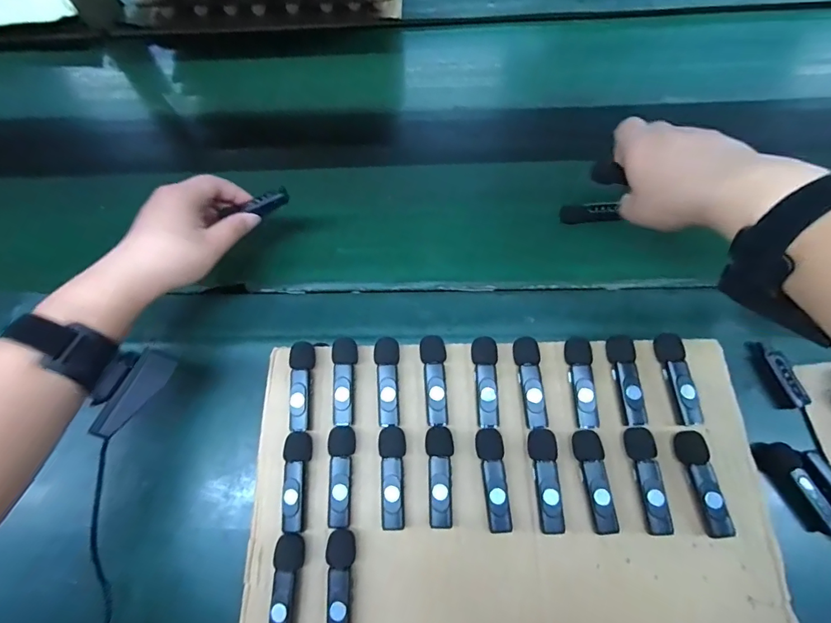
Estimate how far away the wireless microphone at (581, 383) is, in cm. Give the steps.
Edges: (576, 337), (586, 429)
True size parallel to the image plane ≈ 6.7 cm
Size in the image = sqrt((586 - 576)^2 + (429 - 337)^2) = 93 px
Focal length ≈ 430 px
Depth = focal length * true size / size in the image = 430 * 6.7 / 93 = 31.0 cm
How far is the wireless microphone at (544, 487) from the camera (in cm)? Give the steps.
Edges: (540, 428), (551, 534)
True size parallel to the image plane ≈ 7.3 cm
Size in the image = sqrt((551 - 540)^2 + (534 - 428)^2) = 107 px
Depth = focal length * true size / size in the image = 430 * 7.3 / 107 = 29.3 cm
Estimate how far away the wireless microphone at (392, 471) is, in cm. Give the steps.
Edges: (392, 425), (392, 530)
True size parallel to the image plane ≈ 7.4 cm
Size in the image = 530 - 425 = 105 px
Depth = focal length * true size / size in the image = 430 * 7.4 / 105 = 30.3 cm
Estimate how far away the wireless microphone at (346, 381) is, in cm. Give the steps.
Edges: (345, 337), (344, 426)
True size parallel to the image plane ≈ 6.8 cm
Size in the image = sqrt((345 - 344)^2 + (426 - 337)^2) = 89 px
Depth = focal length * true size / size in the image = 430 * 6.8 / 89 = 32.9 cm
